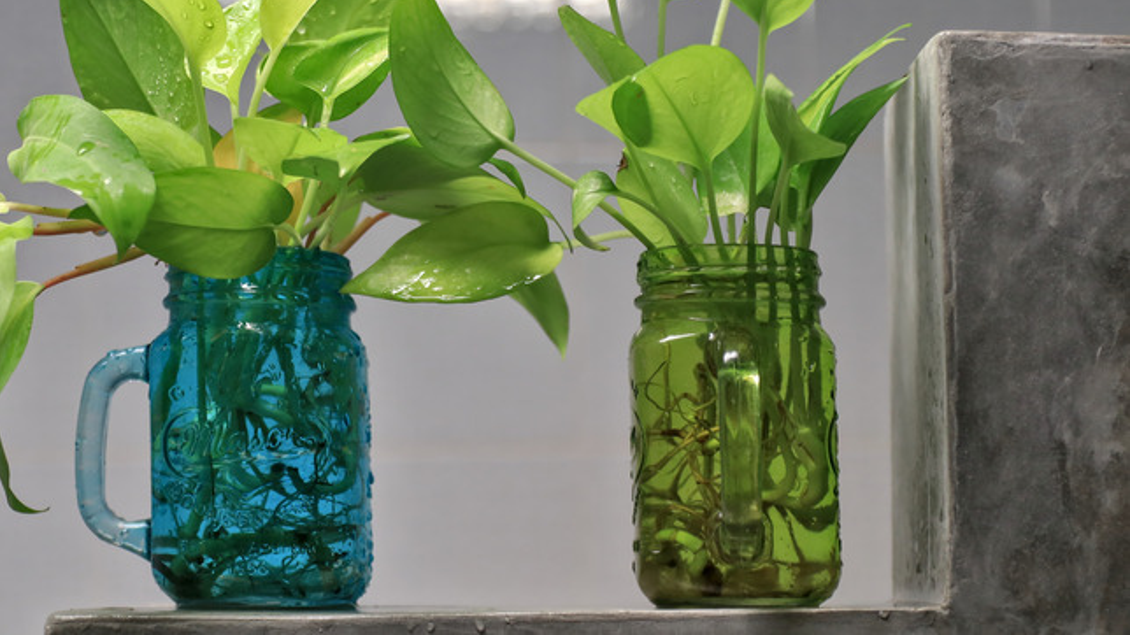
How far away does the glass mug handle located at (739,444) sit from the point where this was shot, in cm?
Approx. 66.7 centimeters
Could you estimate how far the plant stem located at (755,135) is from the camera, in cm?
Approx. 70.1 centimeters
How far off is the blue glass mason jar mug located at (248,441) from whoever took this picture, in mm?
Approx. 692 millimeters
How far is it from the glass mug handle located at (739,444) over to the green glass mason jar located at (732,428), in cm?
Approx. 0.6 centimeters
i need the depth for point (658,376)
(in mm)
Approx. 699 millimeters
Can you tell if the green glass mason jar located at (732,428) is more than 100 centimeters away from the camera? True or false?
False
